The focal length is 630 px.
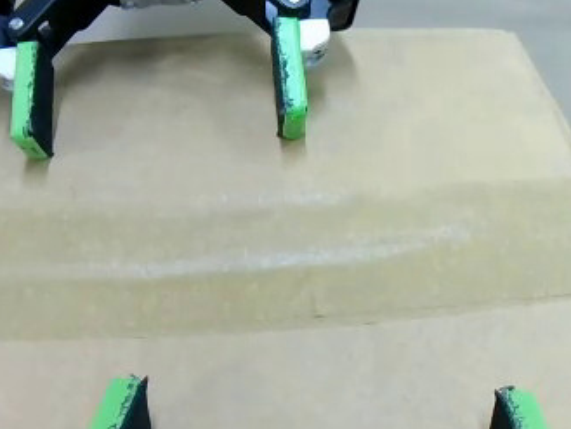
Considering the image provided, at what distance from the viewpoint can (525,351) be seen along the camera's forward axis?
164 mm

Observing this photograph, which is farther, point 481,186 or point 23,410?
point 481,186

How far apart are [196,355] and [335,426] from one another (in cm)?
4.2

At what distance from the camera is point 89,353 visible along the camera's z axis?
0.550ft

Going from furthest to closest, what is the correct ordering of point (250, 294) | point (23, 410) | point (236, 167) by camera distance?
point (236, 167) > point (250, 294) > point (23, 410)

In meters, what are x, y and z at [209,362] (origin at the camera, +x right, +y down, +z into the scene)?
(-0.021, 0.040, 0.166)

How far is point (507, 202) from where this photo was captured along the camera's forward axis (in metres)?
0.201

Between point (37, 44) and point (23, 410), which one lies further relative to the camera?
point (37, 44)

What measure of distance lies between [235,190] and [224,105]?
4.5 cm

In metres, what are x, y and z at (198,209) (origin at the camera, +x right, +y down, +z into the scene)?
(-0.028, -0.002, 0.202)

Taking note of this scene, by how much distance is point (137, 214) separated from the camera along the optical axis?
20.1cm

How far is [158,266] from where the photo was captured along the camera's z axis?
188 millimetres

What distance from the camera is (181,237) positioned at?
0.639ft

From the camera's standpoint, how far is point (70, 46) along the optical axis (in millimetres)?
266

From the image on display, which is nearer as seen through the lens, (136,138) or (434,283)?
(434,283)

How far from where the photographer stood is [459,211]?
7.86 inches

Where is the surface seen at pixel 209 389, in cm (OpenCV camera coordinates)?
(-2.0, 4.6, 16.0)

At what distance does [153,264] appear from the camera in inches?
7.38

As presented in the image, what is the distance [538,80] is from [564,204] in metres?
0.069

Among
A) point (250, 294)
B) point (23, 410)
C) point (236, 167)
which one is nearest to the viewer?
point (23, 410)

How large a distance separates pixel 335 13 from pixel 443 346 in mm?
127

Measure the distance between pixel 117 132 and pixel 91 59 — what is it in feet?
0.173

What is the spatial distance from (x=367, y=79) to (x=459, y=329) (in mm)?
114
